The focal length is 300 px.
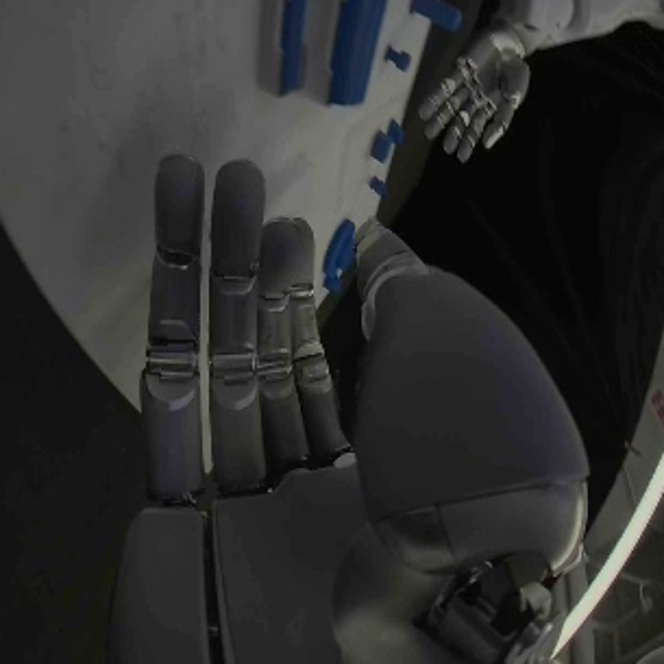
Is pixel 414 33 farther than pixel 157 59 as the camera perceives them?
Yes

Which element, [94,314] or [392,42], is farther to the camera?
[392,42]

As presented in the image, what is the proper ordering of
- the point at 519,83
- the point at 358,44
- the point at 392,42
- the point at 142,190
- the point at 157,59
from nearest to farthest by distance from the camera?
the point at 157,59 < the point at 142,190 < the point at 358,44 < the point at 392,42 < the point at 519,83

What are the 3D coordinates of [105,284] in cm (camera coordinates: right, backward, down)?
(-7.5, -8.1, -1.0)

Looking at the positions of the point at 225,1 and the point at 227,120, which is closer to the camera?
the point at 225,1

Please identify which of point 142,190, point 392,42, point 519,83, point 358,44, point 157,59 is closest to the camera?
point 157,59

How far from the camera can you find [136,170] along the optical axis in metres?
0.073

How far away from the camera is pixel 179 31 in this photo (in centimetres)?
5.9

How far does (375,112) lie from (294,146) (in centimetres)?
11.2

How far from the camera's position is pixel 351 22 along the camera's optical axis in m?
0.104

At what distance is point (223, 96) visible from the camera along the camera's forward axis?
0.087m

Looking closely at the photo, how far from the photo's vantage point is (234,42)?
0.076 metres

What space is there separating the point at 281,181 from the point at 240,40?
3.14 inches

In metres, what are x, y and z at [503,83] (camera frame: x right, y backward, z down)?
(0.192, -0.246, -0.222)

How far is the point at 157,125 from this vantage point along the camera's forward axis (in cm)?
7.1

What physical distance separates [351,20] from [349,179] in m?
0.147

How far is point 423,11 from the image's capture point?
16.0cm

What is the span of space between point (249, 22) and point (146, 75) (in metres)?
0.040

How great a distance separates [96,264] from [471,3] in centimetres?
55.7

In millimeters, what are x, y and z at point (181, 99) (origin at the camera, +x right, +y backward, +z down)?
(-48, -74, -56)

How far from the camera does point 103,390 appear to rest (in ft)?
0.327

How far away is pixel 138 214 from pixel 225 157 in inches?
1.63

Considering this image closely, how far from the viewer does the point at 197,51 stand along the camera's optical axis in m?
0.067
